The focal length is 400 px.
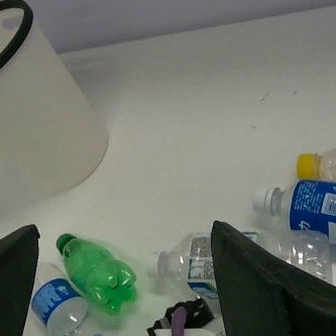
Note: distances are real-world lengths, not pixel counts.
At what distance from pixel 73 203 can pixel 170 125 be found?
0.20 meters

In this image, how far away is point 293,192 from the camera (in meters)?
0.43

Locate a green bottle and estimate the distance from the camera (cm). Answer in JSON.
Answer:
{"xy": [101, 274], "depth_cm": 44.5}

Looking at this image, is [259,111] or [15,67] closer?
[15,67]

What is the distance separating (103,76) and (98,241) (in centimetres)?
36.5

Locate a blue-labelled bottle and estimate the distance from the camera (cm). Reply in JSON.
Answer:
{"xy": [328, 214], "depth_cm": 39.6}

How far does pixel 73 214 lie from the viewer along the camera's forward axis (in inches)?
23.81

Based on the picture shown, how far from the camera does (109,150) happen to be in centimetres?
65.7

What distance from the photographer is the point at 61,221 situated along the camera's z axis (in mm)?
606

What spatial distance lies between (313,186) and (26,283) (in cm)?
34.8

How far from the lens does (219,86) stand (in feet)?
2.11

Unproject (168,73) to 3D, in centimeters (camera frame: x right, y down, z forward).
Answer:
(-0.1, -16.7, 71.3)

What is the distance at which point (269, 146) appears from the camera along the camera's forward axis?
21.25 inches

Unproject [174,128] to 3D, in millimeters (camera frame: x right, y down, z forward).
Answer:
(8, -61, 627)

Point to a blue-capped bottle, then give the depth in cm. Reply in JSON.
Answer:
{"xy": [67, 320], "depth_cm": 44.7}

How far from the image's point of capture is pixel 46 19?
0.85 meters

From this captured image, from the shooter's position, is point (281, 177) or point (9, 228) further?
point (9, 228)

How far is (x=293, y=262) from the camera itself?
15.16 inches

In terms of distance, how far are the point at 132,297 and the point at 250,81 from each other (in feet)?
1.20

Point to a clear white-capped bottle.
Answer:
[200,261]

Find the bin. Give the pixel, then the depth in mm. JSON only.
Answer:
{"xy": [16, 108], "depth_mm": 495}

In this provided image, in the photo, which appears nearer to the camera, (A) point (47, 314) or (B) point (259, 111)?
(A) point (47, 314)
